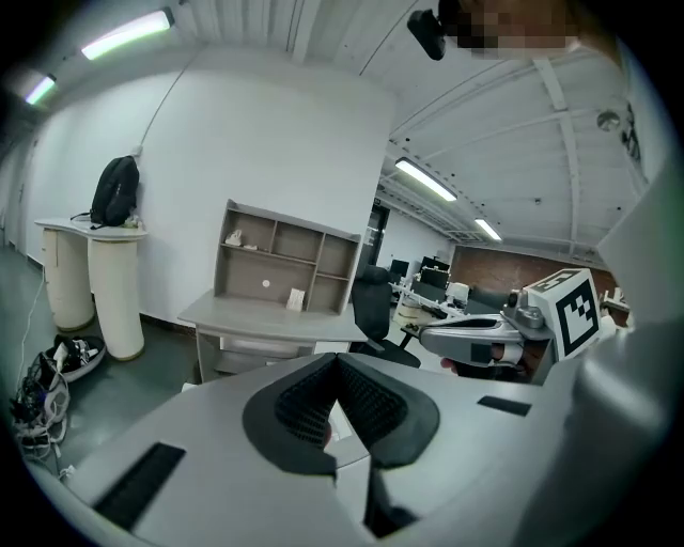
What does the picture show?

A fisheye view past a gripper's dark jaws into a white-walled room with desks, a shelf unit, a backpack and another gripper-like device with a patterned marker.

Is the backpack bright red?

No, it's black.

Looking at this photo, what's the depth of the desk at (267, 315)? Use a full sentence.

From the look of it, the desk at (267, 315) is 870 mm from the camera.

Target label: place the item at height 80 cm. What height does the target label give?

The label gives a height of 80 cm.

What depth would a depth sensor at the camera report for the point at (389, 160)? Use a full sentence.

The depth at the point at (389, 160) is 2280 mm.

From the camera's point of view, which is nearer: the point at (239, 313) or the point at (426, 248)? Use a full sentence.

Comparing the point at (239, 313) and the point at (426, 248), the smaller distance from the camera belongs to the point at (239, 313).

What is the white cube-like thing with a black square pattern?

A fiducial marker block.

